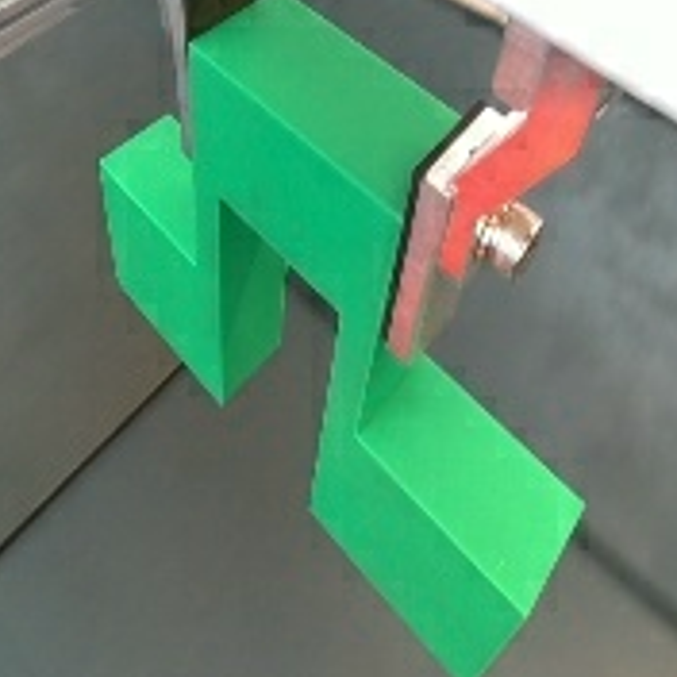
Quick sanity check: the point at (382,251) more than 0.3 metres out from the camera? Yes or no?
No

Which is further off, the point at (517,140) or the point at (340,221)? Tell me briefly.
The point at (340,221) sits farther back.

Measure the straight-line distance from the point at (340,221) to the point at (117,336). Tell me briefly.
I get 0.344 metres.

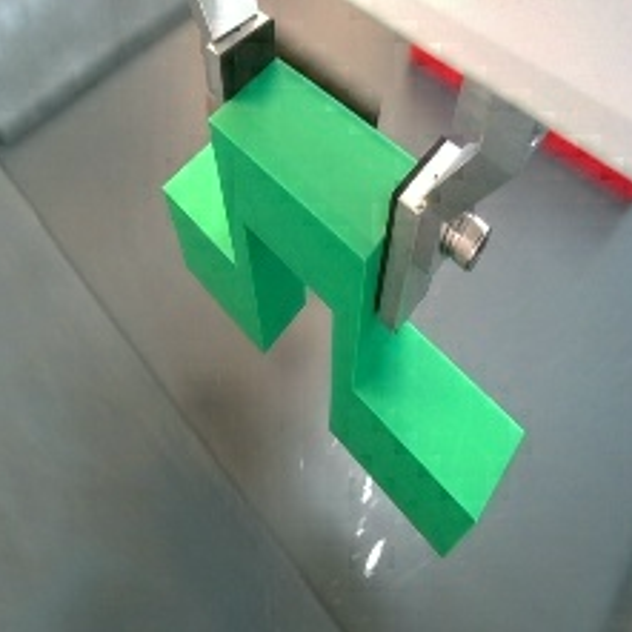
Quick sanity check: the point at (278,284) more than 0.08 metres out from the camera? Yes or no?
Yes

Which is further off, the point at (295,593) or the point at (175,418)? Tell me briefly.
The point at (175,418) sits farther back.

Measure the straight-line distance from the point at (295,593) to the point at (327,284). Tell me briefly.
I get 0.165 metres.

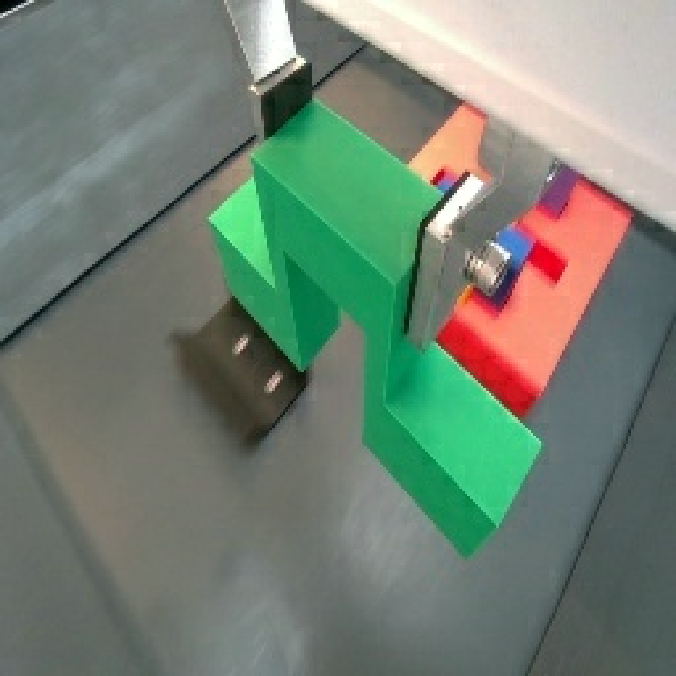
Quick sanity check: the point at (220,199) more than 0.82 metres out from the camera? Yes or no?
No

Which is further off, the point at (22,603) or the point at (215,347)? Tell me briefly.
The point at (215,347) sits farther back.

Measure the straight-line distance from the point at (220,199) to the point at (22,603). Tell me briefly.
I get 0.385 metres.

